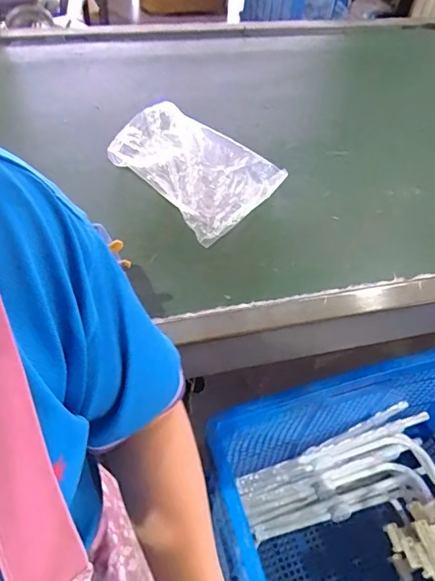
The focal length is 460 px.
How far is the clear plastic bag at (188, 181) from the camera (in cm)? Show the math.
Edge pixels: (138, 113), (249, 214)
Actual size ≈ 28.9 cm
Size in the image = √((249 − 138)² + (214 − 113)²) = 150 px
Distance = focal length × actual size ÷ size in the image = 460 × 28.9 ÷ 150 = 88.6 cm
